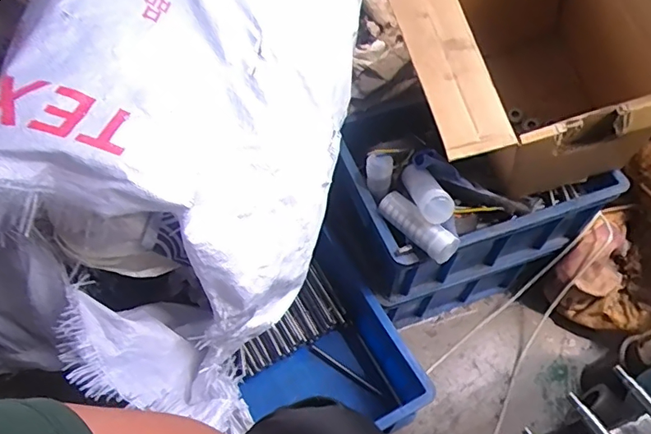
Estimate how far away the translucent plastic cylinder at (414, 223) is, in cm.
71.3
